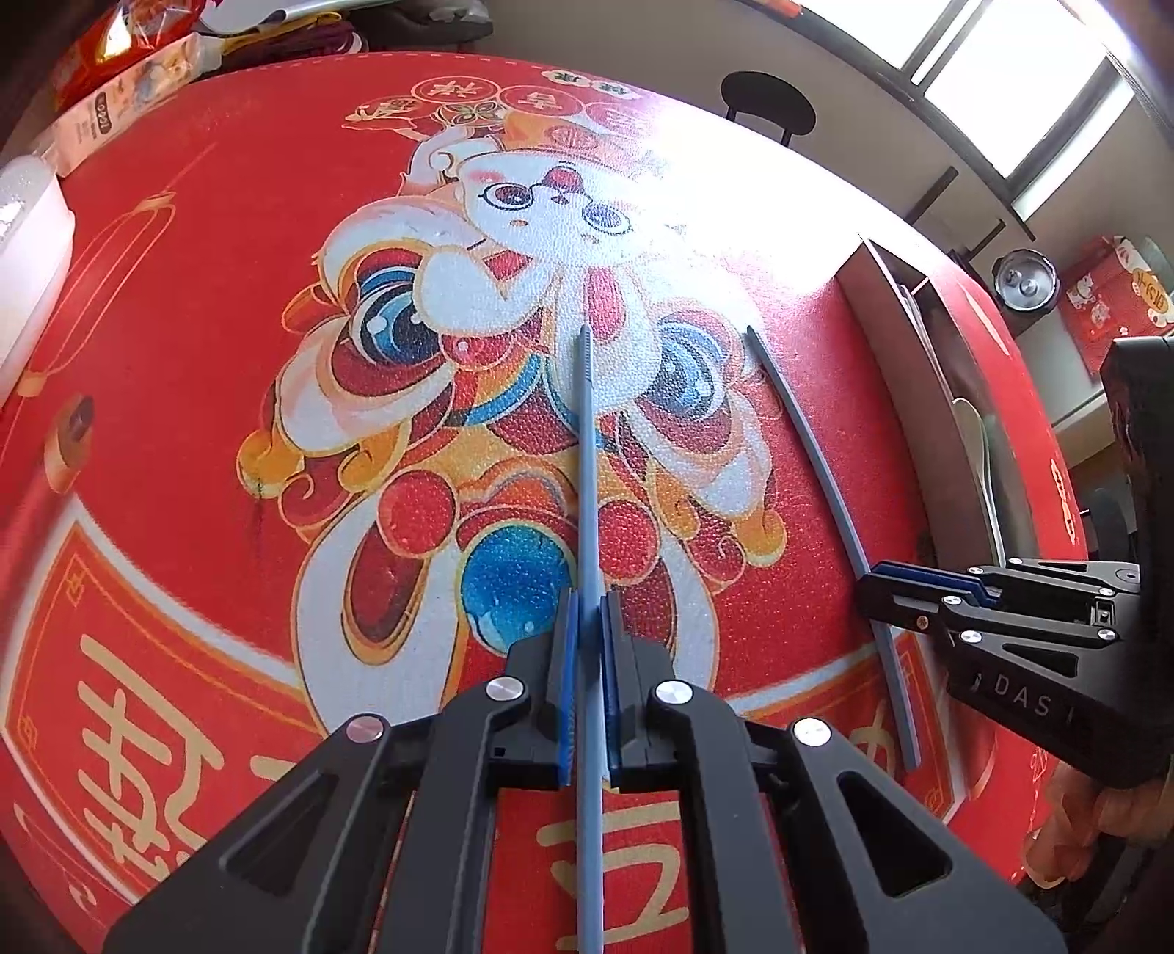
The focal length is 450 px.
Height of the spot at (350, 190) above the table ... 0.0cm
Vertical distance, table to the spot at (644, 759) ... 5.6cm
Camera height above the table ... 13.2cm
